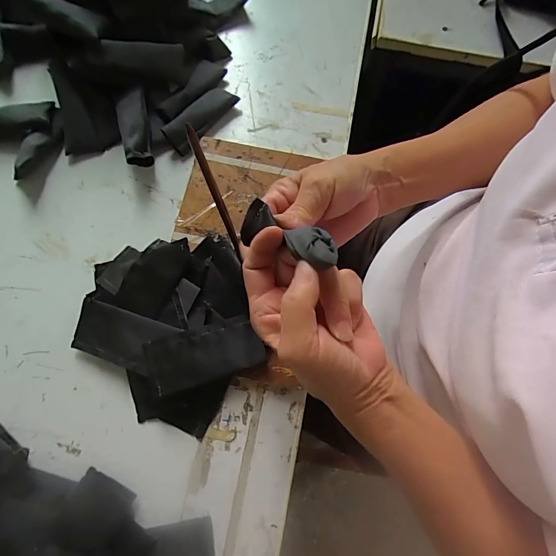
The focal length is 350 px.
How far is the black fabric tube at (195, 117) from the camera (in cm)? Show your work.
Endpoints: (225, 90), (170, 145)
Physical size ~ 9.6 cm
Apparent size = sqrt((225 - 170)**2 + (145 - 90)**2) = 78 px
Depth = focal length * physical size / apparent size = 350 * 9.6 / 78 = 43.1 cm
